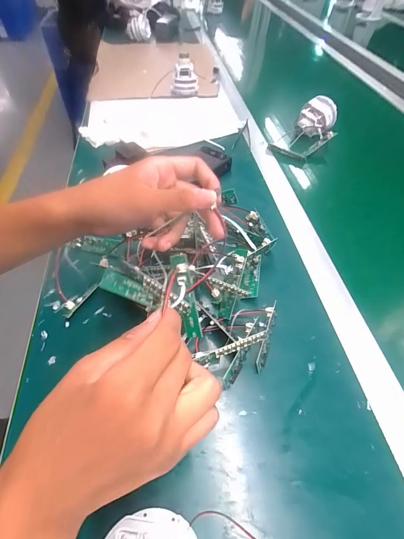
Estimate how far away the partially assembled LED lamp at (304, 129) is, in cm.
61.0
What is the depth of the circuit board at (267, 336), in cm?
33.6
